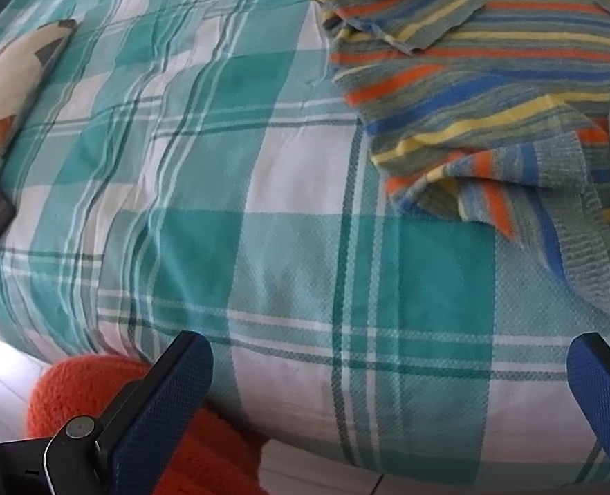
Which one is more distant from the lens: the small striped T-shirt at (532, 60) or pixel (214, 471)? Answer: the small striped T-shirt at (532, 60)
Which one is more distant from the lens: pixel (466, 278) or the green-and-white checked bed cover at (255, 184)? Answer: the green-and-white checked bed cover at (255, 184)
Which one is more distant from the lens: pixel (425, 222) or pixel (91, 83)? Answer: pixel (91, 83)
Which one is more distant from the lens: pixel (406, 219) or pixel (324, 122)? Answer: pixel (324, 122)
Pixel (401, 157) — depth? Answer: 10.8 in
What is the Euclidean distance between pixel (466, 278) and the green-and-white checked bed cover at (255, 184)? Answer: 6.5 in
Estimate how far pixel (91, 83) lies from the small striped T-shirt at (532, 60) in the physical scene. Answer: 19.9 in
